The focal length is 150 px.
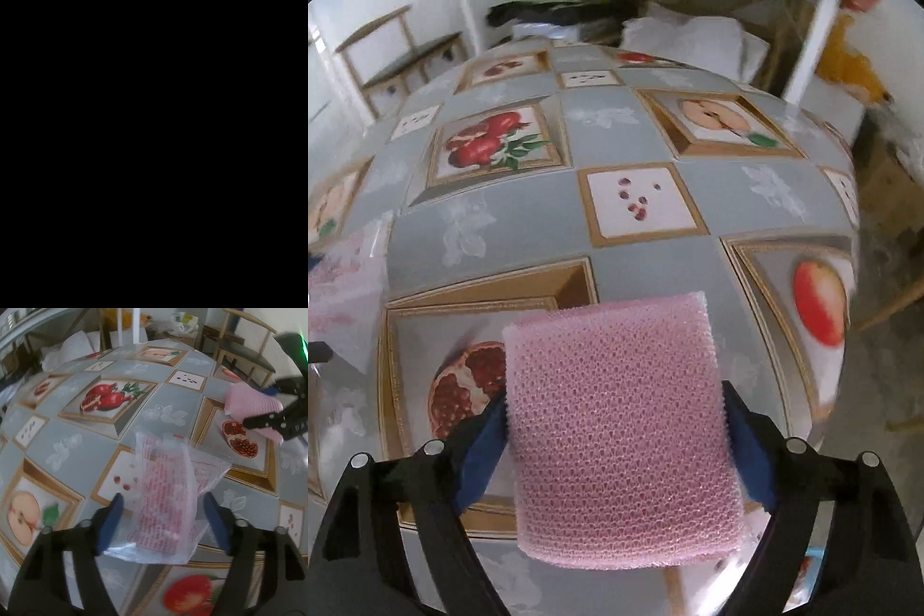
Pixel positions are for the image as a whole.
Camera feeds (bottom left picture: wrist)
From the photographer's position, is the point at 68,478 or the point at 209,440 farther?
the point at 209,440

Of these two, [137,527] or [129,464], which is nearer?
[137,527]

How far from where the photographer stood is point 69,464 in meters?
0.148

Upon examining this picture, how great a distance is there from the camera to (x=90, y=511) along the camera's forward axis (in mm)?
125

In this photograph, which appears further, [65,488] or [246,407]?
[246,407]

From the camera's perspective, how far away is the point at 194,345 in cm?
111.2

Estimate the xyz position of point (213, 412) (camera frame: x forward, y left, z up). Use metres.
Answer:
(0.190, -0.086, 0.071)

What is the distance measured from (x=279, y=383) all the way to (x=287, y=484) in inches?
6.68

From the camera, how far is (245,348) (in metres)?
0.673

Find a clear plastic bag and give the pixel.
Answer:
(163, 497)

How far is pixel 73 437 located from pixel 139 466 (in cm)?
9.9

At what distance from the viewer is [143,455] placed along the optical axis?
152 millimetres

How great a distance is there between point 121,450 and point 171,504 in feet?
0.263

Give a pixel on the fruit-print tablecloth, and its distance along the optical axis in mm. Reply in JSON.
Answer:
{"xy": [73, 455], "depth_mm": 154}

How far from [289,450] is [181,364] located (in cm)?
27.5

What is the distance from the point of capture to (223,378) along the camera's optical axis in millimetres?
241

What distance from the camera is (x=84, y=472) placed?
0.144m

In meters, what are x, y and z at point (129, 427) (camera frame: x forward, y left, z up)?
(0.173, 0.030, 0.042)

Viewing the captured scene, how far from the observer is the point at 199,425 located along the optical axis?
0.177 metres
